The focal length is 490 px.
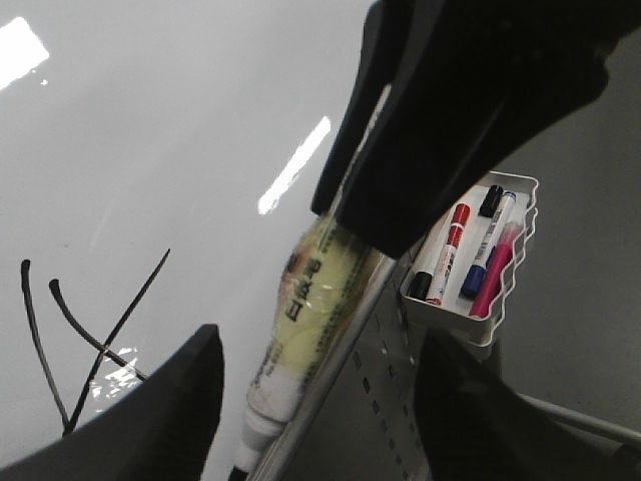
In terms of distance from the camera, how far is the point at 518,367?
1.13 meters

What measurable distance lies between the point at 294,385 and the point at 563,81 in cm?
10.9

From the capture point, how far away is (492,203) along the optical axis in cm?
55.7

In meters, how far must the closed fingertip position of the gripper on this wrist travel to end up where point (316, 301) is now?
0.03

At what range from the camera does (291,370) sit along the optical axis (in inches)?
5.60

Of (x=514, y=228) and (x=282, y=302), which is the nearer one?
(x=282, y=302)

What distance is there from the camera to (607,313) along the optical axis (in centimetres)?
118.6

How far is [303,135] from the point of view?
1.077ft

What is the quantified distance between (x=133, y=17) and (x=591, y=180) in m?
1.48

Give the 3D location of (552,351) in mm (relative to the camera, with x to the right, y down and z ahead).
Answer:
(530, 299, 1142)

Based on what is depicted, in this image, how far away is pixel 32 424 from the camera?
203mm

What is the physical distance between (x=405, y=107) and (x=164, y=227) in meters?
0.17

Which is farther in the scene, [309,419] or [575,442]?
[309,419]

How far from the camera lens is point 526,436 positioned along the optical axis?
7.3 centimetres

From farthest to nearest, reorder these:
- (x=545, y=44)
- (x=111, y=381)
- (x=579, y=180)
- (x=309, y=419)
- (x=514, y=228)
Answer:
(x=579, y=180), (x=514, y=228), (x=309, y=419), (x=111, y=381), (x=545, y=44)

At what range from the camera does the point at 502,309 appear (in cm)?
48.7

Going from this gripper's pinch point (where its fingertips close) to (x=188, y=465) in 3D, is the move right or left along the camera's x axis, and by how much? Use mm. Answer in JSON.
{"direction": "left", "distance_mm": 24}

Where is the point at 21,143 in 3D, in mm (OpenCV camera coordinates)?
(-144, -37, 239)

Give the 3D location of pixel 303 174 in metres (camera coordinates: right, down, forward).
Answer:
(-0.011, -0.029, 0.317)

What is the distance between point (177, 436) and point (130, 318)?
0.553 feet

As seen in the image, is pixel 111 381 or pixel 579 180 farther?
pixel 579 180

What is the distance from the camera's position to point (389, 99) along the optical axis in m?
0.13

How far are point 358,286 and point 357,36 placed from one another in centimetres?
29.7

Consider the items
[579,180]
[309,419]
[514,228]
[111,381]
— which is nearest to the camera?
[111,381]

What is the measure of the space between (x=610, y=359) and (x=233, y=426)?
3.695 feet

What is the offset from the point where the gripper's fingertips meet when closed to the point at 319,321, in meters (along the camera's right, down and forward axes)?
(0.000, -0.004, 0.025)

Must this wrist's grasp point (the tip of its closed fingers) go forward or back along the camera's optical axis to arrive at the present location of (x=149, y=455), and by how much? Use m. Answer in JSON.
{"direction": "back", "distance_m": 0.049}
